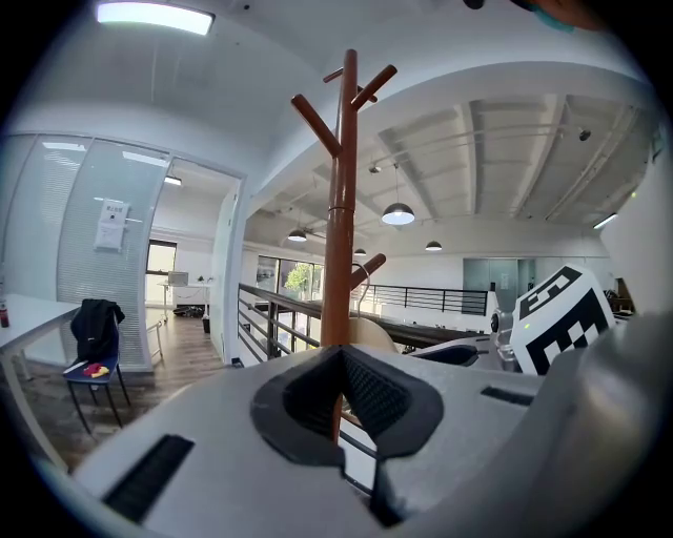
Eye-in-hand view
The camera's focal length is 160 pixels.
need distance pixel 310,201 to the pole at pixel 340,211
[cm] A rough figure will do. That's roughly 441 centimetres.
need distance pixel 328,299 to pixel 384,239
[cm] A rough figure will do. That's roughly 635 centimetres.
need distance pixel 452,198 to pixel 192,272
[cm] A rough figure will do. That's roughly 665 centimetres.
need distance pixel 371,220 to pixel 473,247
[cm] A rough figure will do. That's roughly 346 centimetres.
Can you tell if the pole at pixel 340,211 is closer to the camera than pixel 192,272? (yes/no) yes
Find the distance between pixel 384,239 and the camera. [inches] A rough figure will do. 241 inches or so.
